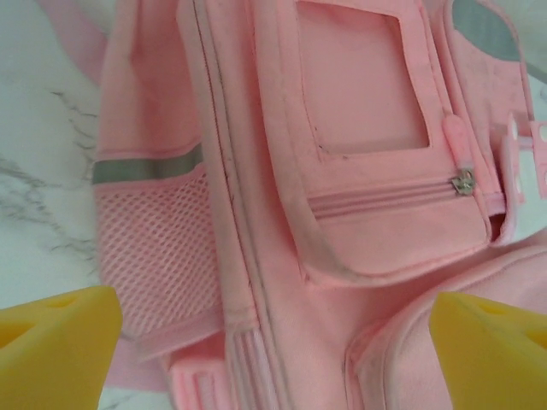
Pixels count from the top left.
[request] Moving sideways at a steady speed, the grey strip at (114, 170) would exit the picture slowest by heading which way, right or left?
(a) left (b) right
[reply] (b)
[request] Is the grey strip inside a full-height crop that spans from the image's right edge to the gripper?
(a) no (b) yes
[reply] (a)
